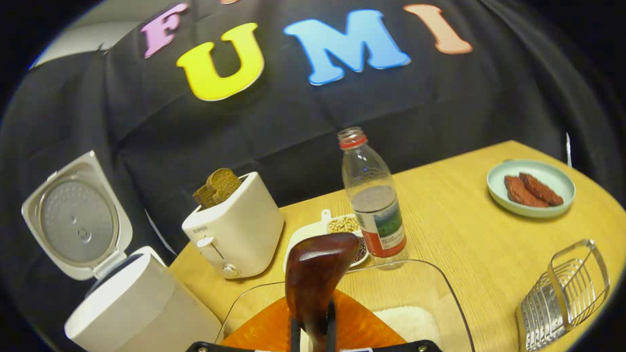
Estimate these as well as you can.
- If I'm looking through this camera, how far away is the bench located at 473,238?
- around 0.278 metres
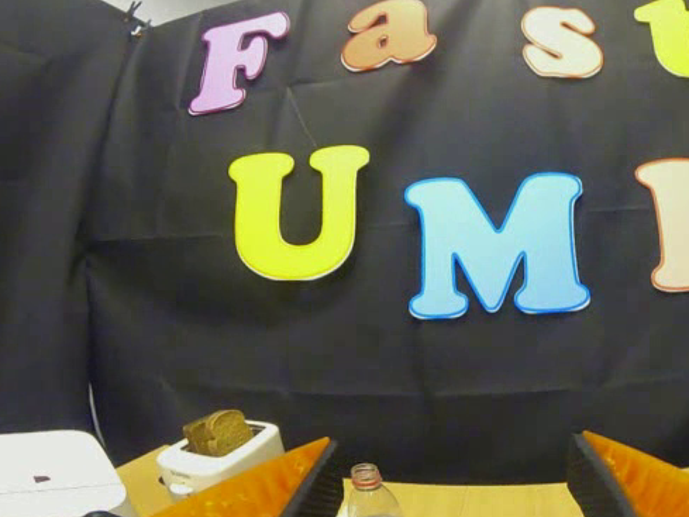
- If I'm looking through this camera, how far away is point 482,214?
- around 0.870 metres
